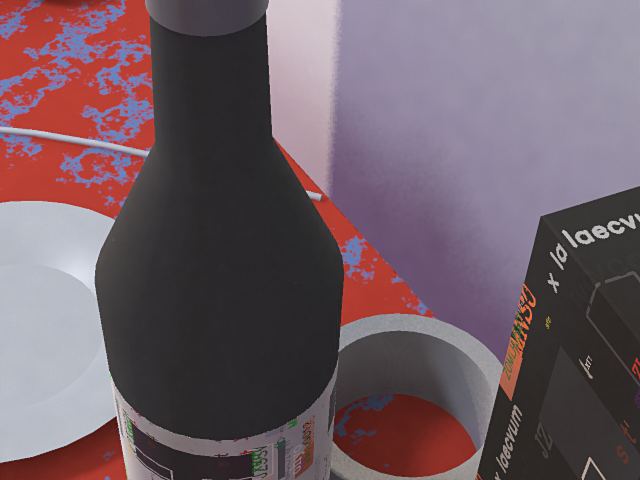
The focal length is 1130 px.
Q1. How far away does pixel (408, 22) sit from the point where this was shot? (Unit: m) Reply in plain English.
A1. About 1.028 meters.

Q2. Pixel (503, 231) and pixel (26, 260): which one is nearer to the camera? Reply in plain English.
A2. Pixel (26, 260) is closer to the camera.

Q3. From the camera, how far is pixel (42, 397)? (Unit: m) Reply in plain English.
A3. Its depth is about 0.530 meters.

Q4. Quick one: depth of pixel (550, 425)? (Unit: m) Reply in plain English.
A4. 0.374 meters or so.

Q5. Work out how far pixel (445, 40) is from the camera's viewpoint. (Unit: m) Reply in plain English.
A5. Somewhere near 0.988 meters.

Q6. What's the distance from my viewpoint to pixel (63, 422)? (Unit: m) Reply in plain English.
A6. Pixel (63, 422) sits about 0.511 meters away.

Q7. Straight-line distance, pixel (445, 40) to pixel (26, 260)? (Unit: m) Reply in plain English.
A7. Estimated: 0.513 meters.

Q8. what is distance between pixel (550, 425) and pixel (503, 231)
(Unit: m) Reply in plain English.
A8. I'd say 0.661 meters.

